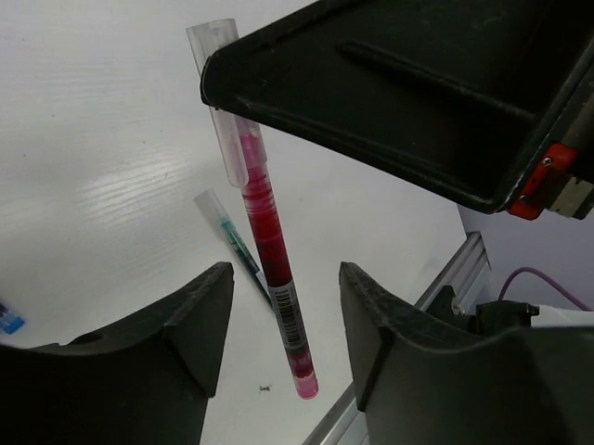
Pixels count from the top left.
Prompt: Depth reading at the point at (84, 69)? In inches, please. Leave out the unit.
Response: 9.8

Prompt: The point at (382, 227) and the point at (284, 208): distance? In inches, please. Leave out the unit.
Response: 7.0

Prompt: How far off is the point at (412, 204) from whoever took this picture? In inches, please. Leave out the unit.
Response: 22.0

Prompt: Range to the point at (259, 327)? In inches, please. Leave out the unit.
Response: 12.6

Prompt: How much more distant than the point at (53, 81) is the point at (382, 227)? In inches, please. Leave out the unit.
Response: 10.0

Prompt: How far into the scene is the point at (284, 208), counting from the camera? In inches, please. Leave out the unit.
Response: 14.3

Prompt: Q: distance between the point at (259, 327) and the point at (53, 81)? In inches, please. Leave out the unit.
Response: 9.4

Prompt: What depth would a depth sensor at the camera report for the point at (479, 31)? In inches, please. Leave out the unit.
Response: 3.3

